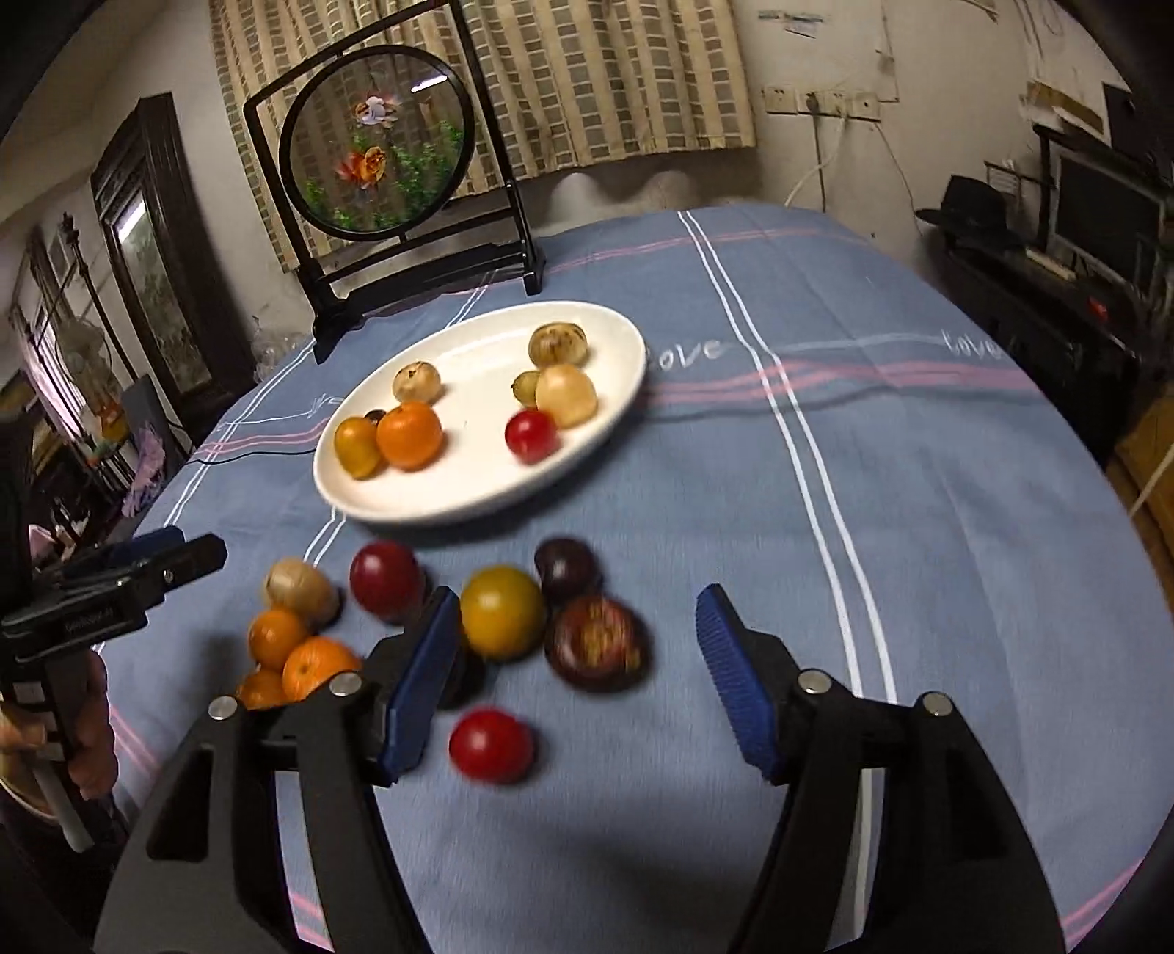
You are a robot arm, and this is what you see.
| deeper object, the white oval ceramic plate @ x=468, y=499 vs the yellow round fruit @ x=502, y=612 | white oval ceramic plate |
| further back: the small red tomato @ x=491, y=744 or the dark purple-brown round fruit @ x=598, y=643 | dark purple-brown round fruit |
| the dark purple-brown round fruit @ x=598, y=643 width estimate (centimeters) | 4 |
